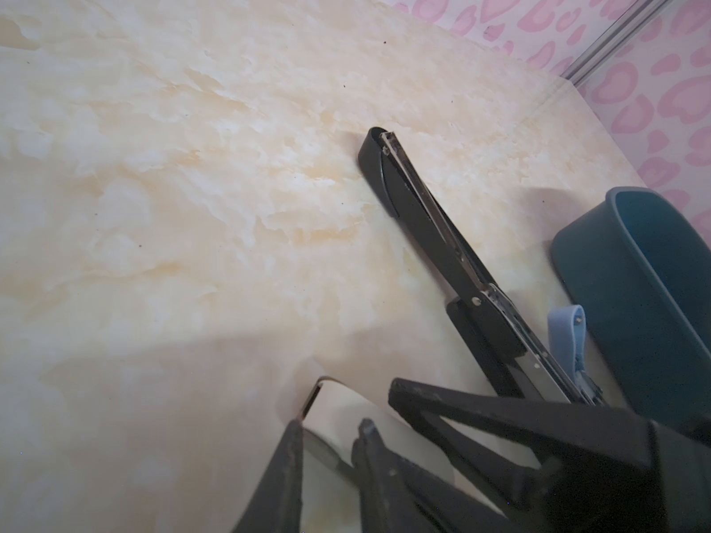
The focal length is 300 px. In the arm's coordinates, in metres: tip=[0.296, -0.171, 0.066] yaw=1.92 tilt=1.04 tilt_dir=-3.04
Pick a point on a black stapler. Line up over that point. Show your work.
Black stapler: pixel (431, 221)
Where the gripper would land: (277, 442)
Error right in the picture ≈ 0.094 m
Error up in the picture ≈ 0.129 m
Picture right, in the arm's axes = (cos(yaw), sin(yaw)) = (cos(1.92), sin(1.92)) = (-0.342, 0.940)
Picture up, in the arm's axes = (-sin(yaw), cos(yaw)) = (-0.940, -0.342)
Move = error right × picture right + error up × picture up = 0.094 × (-0.342, 0.940) + 0.129 × (-0.940, -0.342) = (-0.153, 0.044) m
Goal = tip + move = (0.296, -0.171) + (-0.153, 0.044) = (0.143, -0.127) m
Length of the move = √((-0.153)² + 0.044²) = 0.159 m
Lined up already (within 0.02 m)? 0.159 ≥ 0.02, so no
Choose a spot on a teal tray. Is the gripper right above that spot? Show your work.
Teal tray: pixel (633, 276)
Where the gripper would land: (277, 442)
Error right in the picture ≈ 0.263 m
Error up in the picture ≈ 0.106 m
Picture right, in the arm's axes = (cos(yaw), sin(yaw)) = (cos(1.92), sin(1.92)) = (-0.342, 0.940)
Picture up, in the arm's axes = (-sin(yaw), cos(yaw)) = (-0.940, -0.342)
Move = error right × picture right + error up × picture up = 0.263 × (-0.342, 0.940) + 0.106 × (-0.940, -0.342) = (-0.190, 0.211) m
Goal = tip + move = (0.296, -0.171) + (-0.190, 0.211) = (0.106, 0.040) m
Length of the move = √((-0.190)² + 0.211²) = 0.284 m
Lined up (within 0.02 m)? 0.284 ≥ 0.02, so no
